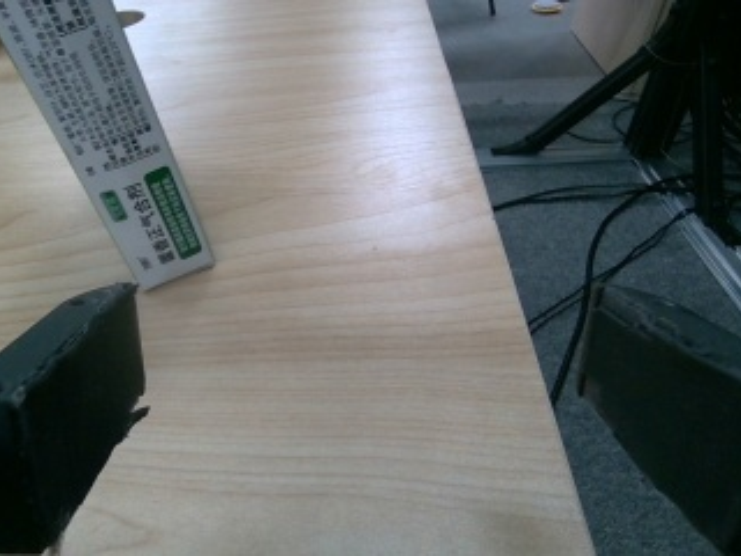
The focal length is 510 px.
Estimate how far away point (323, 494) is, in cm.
12.3
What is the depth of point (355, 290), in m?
0.170
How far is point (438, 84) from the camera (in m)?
0.272
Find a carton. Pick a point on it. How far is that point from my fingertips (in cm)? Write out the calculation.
Where the fingertips would meet: pixel (358, 307), depth ≈ 11.2 cm
Carton: pixel (103, 128), depth ≈ 13.9 cm
Ahead = object depth - fingertip depth = 13.9 - 11.2 = 2.7 cm
Right of the fingertips ≈ -6.9 cm
Down from the fingertips ≈ -4.8 cm
Total distance = sqrt(ahead^2 + right^2 + down^2) = sqrt(2.7^2 + (-6.9)^2 + (-4.8)^2) = 8.8 cm
